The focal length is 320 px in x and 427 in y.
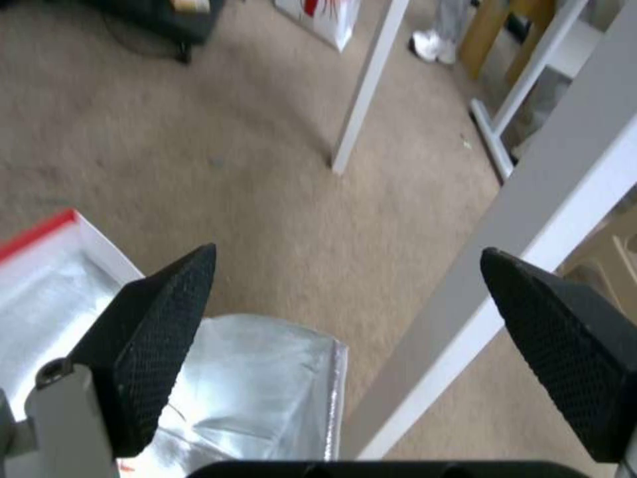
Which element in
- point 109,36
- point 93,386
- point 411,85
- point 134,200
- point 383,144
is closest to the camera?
point 93,386

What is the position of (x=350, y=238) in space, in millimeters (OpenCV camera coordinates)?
(72, -4, 710)

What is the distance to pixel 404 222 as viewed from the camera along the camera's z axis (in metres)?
0.81

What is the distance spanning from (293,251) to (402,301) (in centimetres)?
23.7

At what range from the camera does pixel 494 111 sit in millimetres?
1465

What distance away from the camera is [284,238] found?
25.74 inches

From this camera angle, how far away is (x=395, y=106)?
3.723ft

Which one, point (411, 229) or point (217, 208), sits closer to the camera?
point (217, 208)

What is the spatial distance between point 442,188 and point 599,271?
16.84 inches

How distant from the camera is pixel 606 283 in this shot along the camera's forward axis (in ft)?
2.63

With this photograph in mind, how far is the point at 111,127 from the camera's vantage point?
64.1 cm

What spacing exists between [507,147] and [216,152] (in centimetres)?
110.3

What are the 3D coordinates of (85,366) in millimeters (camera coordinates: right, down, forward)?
(-46, 19, 64)

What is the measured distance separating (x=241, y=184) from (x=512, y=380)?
61.6cm

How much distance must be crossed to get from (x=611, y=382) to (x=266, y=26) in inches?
47.32

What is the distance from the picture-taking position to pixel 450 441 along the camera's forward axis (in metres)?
0.51

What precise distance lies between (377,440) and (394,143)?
79.9 cm

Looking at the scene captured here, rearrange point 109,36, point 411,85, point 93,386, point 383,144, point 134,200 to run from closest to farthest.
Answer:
point 93,386 < point 134,200 < point 109,36 < point 383,144 < point 411,85

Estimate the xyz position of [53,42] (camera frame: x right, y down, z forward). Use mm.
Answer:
(-584, -331, 706)

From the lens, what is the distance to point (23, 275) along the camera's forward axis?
0.637 feet

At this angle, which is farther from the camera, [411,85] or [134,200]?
[411,85]

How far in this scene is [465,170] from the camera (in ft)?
3.54

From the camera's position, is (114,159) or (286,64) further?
(286,64)
